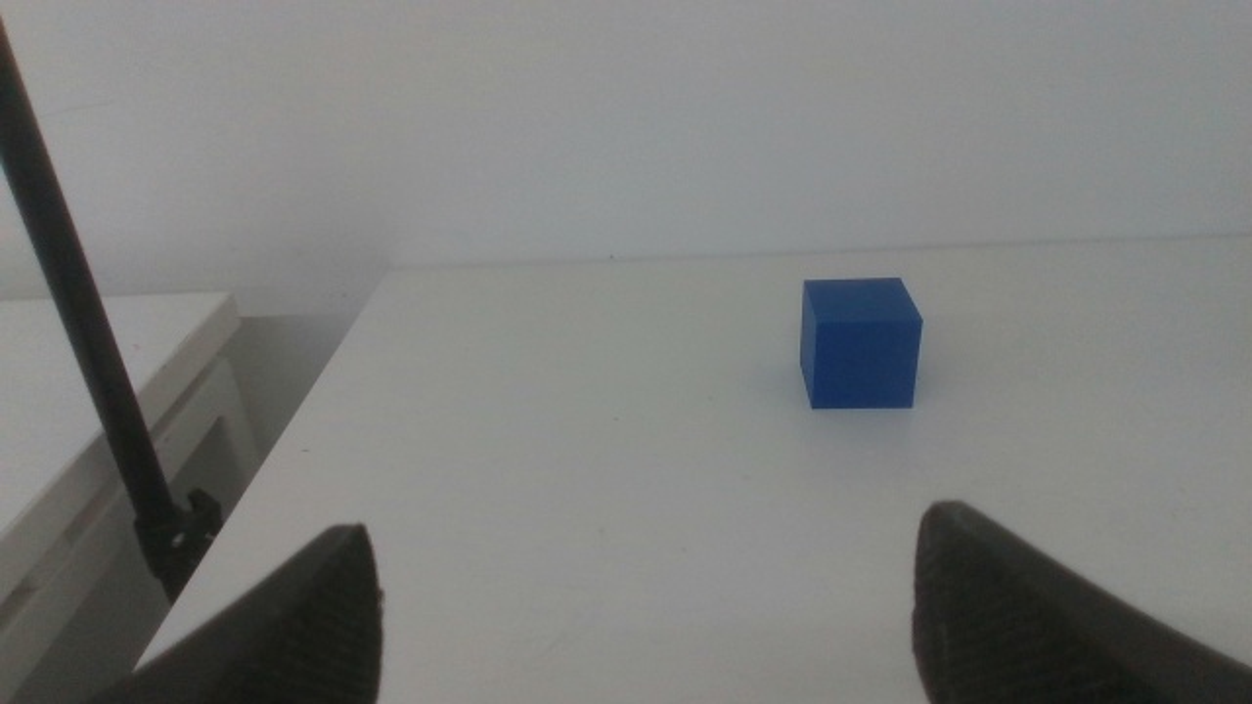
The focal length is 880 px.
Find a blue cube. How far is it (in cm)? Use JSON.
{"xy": [859, 343], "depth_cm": 44.3}
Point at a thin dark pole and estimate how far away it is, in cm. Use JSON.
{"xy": [89, 321], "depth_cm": 41.8}
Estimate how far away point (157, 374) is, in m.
0.534
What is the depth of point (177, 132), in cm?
61.5
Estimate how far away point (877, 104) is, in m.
0.588
